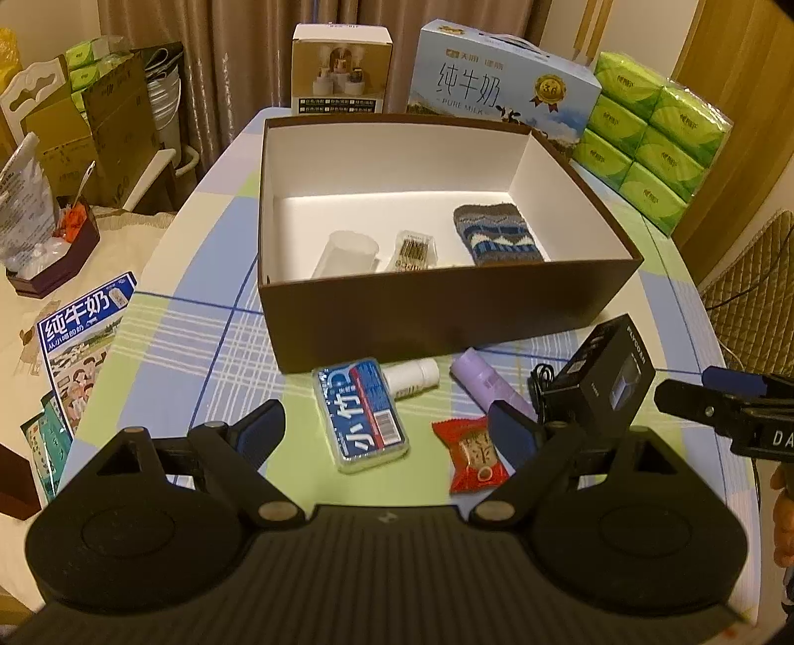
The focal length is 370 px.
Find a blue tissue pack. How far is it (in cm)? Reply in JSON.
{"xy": [361, 415], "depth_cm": 26.6}
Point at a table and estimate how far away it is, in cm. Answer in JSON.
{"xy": [199, 348], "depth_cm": 31.0}
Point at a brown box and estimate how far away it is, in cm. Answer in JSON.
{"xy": [437, 318], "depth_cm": 28.3}
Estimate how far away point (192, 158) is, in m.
1.331
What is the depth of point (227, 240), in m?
0.388
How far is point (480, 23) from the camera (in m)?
1.010
